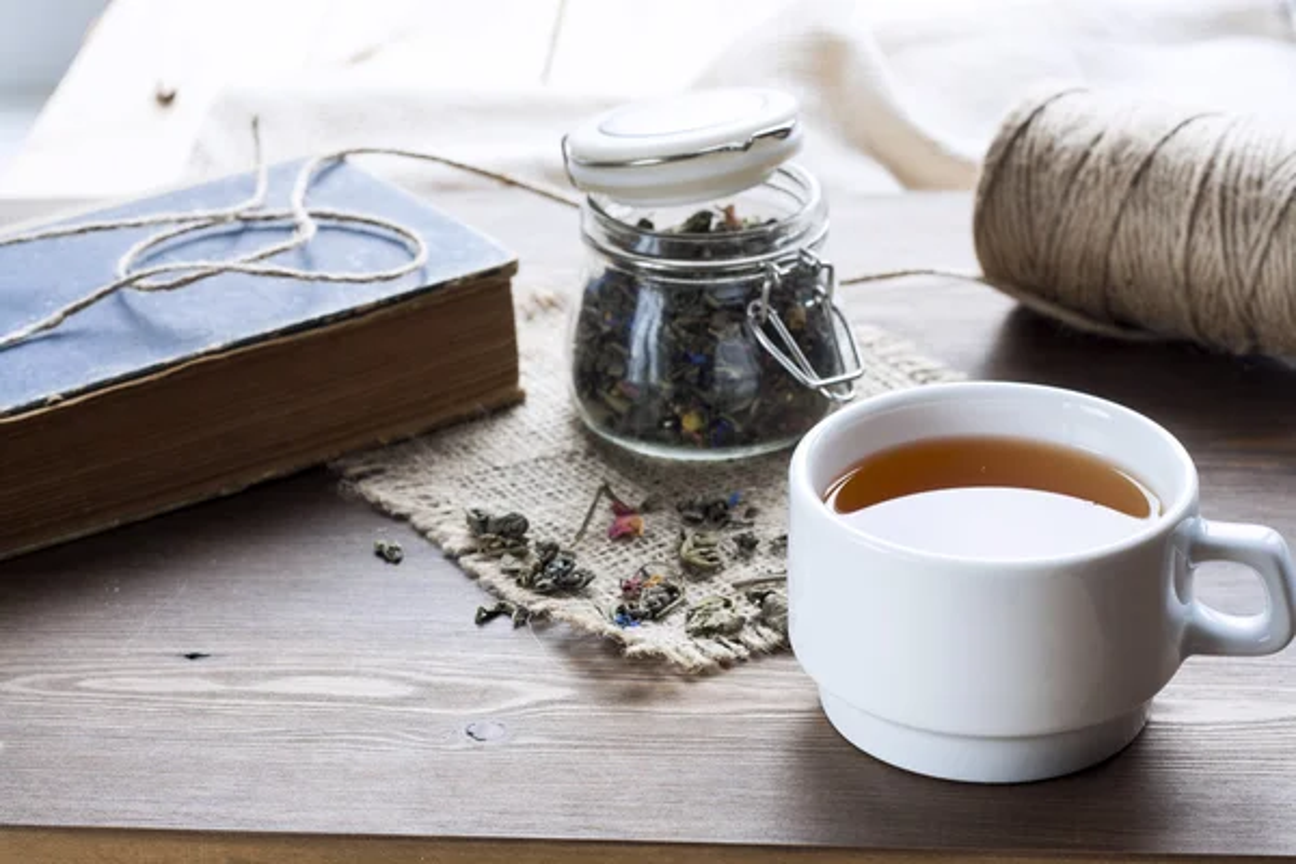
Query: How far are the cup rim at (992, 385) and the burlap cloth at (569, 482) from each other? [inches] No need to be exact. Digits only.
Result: 6
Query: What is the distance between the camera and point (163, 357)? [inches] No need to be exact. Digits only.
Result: 29
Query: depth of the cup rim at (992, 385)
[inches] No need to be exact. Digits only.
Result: 26
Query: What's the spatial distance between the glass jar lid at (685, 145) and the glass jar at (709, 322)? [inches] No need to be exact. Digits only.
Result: 2
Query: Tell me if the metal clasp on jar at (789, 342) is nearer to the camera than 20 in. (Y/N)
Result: N
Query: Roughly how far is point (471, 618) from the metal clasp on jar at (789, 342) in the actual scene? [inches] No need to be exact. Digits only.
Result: 5
